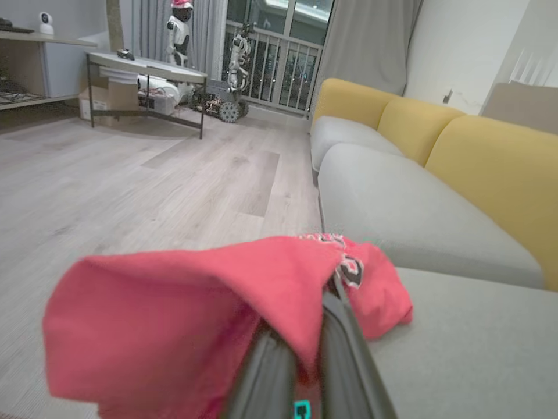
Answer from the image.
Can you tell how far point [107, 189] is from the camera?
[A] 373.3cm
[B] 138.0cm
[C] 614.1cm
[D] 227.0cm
[B] 138.0cm

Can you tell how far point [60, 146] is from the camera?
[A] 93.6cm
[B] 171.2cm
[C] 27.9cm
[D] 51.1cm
[B] 171.2cm

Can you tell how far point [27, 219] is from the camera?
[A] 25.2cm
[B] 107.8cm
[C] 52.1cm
[B] 107.8cm

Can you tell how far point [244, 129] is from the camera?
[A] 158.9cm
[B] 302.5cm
[B] 302.5cm

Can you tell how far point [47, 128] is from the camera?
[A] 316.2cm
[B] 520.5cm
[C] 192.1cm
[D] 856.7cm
[C] 192.1cm

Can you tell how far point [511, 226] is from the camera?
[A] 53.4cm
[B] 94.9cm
[B] 94.9cm

